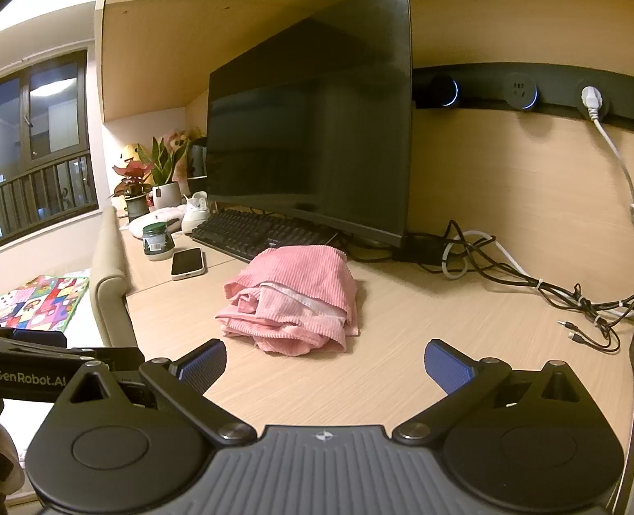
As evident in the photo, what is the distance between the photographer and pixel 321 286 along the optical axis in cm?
40.2

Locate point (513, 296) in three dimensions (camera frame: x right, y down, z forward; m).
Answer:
(0.312, 0.060, 0.415)

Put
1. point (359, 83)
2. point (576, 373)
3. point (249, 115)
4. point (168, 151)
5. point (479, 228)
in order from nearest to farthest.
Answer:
point (576, 373), point (359, 83), point (479, 228), point (249, 115), point (168, 151)

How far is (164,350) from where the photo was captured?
368 millimetres

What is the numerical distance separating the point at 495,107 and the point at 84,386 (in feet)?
1.92

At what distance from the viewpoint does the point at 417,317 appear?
401 mm

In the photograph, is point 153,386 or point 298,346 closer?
point 153,386

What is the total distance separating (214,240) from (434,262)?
0.50 metres

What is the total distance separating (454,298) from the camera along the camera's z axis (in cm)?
43.2

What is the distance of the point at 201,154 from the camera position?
108.7 centimetres

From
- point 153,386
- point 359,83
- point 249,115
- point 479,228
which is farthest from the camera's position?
point 249,115

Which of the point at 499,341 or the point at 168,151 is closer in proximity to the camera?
the point at 499,341

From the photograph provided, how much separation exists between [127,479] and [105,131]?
6.150ft

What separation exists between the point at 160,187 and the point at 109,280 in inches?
33.38

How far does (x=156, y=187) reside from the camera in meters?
1.21

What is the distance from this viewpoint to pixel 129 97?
1.04m

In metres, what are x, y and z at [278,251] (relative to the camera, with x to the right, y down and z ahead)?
(-0.057, -0.010, 0.455)

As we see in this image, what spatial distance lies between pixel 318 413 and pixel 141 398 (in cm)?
23.0

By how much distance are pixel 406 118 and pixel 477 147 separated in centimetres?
19.5

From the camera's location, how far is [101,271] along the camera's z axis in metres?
0.53

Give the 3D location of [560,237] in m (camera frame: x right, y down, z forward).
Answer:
(0.394, -0.038, 0.382)

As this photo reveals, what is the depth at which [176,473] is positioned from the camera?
41 millimetres

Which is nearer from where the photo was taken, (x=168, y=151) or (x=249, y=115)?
(x=249, y=115)
